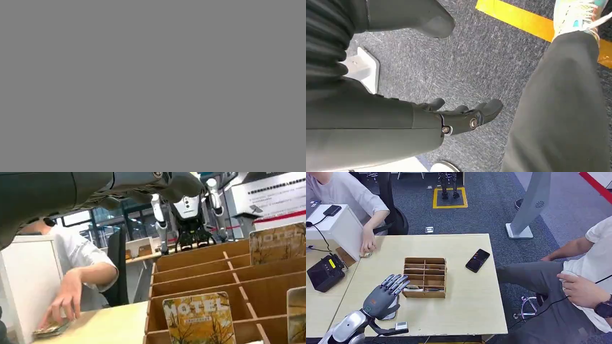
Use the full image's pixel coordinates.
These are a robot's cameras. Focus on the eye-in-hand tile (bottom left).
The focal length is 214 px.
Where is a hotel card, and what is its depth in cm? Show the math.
Location: (199, 322)
Endpoints: (168, 328), (231, 318)
Apparent span = sqrt((231 - 168)^2 + (328 - 318)^2) = 64 px
True span: about 5.2 cm
Depth = focal length * true span / apparent span = 214 * 5.2 / 64 = 17.4 cm
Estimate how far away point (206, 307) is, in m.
0.171
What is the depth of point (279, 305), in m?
0.205
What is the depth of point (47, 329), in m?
0.500
